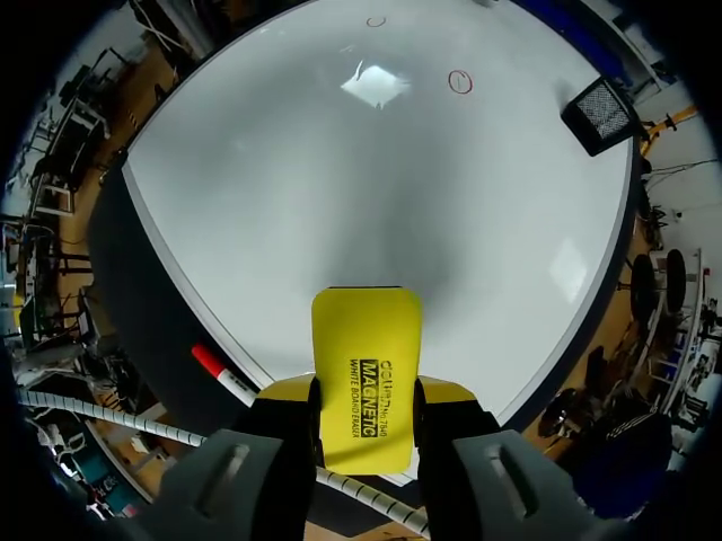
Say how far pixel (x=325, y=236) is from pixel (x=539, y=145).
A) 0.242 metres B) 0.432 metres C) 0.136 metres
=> A) 0.242 metres
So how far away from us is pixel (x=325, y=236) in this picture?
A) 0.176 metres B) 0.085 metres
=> A) 0.176 metres
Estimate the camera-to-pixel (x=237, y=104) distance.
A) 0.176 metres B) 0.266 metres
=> A) 0.176 metres
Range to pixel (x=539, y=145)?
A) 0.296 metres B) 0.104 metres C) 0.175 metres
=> C) 0.175 metres
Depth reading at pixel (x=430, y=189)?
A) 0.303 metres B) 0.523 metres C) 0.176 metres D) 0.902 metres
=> C) 0.176 metres
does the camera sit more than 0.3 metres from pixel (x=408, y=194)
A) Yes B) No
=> B) No
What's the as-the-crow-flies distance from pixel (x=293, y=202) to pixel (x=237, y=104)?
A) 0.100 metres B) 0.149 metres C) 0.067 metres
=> B) 0.149 metres
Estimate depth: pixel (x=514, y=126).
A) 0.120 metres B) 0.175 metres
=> B) 0.175 metres
